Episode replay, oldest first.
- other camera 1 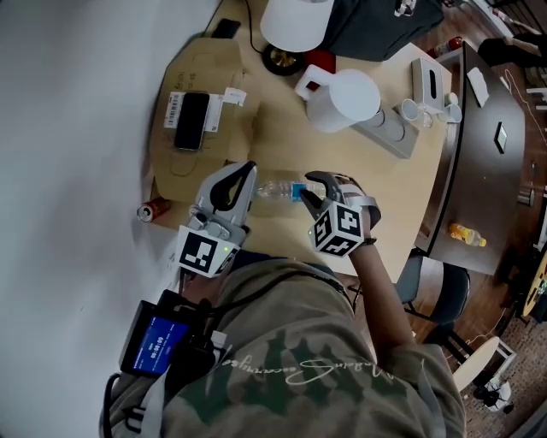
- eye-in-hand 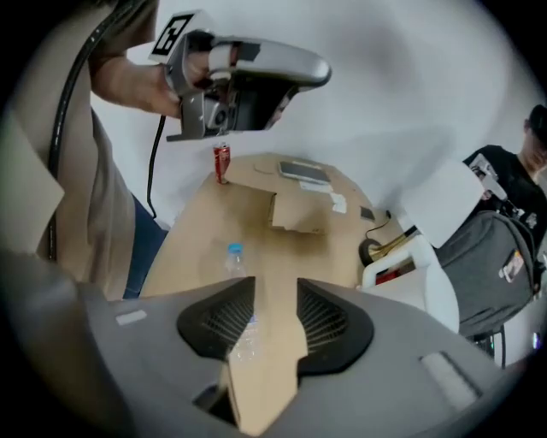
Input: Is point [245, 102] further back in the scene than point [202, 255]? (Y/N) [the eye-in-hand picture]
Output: N
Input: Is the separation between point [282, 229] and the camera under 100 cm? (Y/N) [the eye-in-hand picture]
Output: Y
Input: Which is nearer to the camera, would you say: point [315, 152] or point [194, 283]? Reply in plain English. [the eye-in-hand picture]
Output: When point [315, 152] and point [194, 283] are compared by distance to the camera, the closer is point [194, 283].
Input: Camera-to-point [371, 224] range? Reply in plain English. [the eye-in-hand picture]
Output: The z-distance from the camera to point [371, 224] is 53.1 cm.
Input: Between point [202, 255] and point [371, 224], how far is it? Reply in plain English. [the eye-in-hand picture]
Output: Measured point to point, point [371, 224] and point [202, 255] are 69.0 cm apart.
